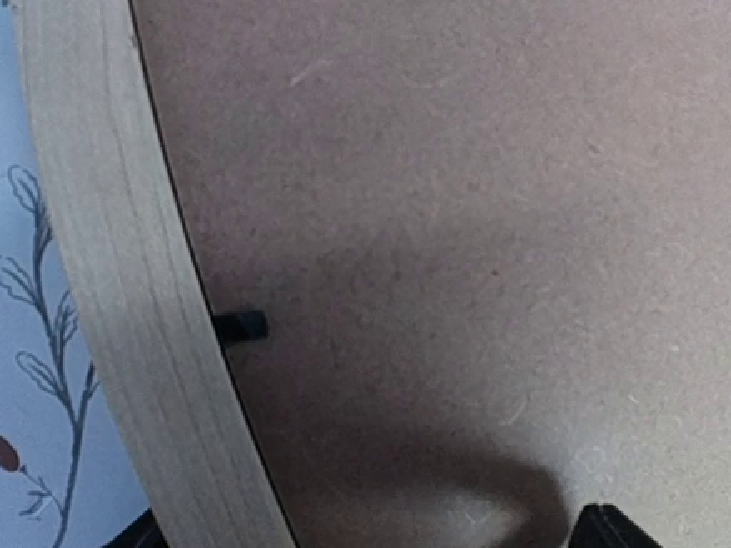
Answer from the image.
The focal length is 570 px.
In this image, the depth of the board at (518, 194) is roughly 10.1 centimeters.
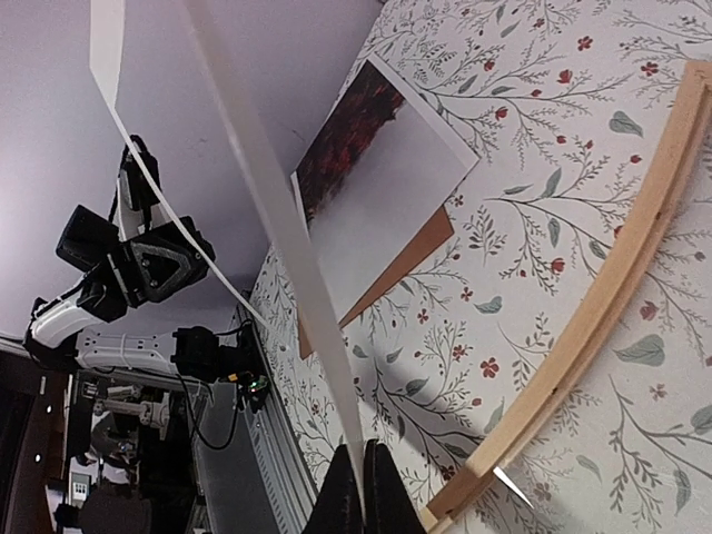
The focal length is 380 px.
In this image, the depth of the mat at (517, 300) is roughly 27.0 centimeters.
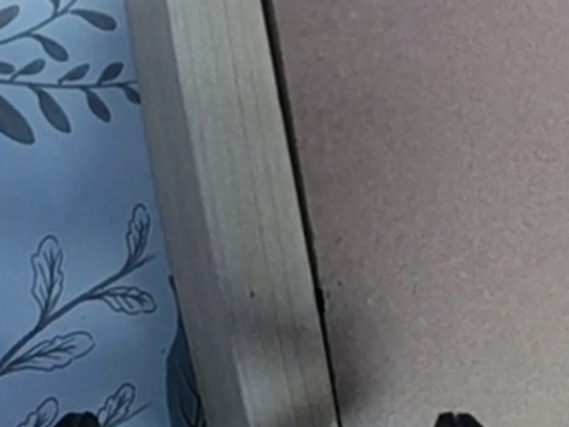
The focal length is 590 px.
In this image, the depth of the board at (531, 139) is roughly 14.8 centimeters.
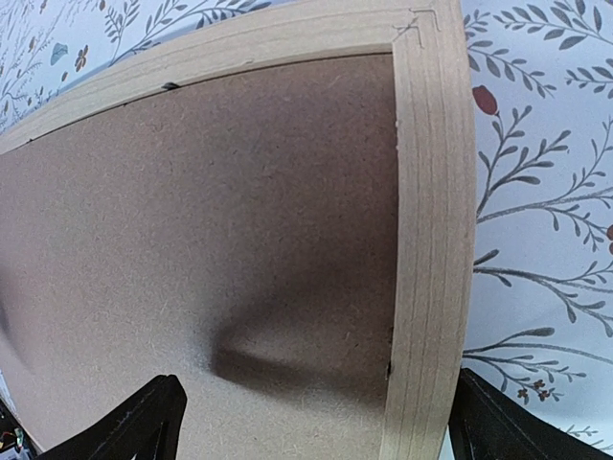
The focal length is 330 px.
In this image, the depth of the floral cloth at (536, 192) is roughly 8.0 centimeters.
